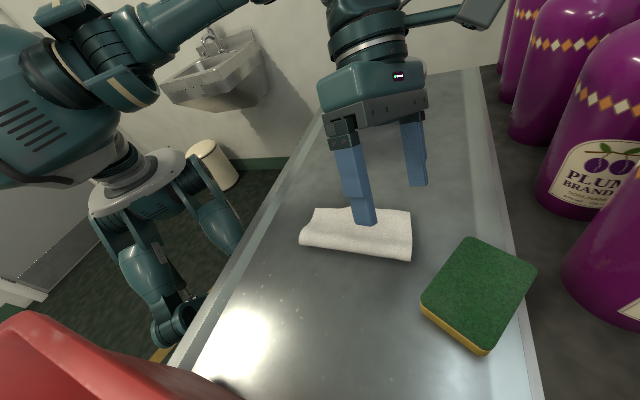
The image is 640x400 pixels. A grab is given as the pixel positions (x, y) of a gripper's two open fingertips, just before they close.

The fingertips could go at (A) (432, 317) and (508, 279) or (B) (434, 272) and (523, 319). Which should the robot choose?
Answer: B

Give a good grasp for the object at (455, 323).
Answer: [[432, 268], [525, 325]]

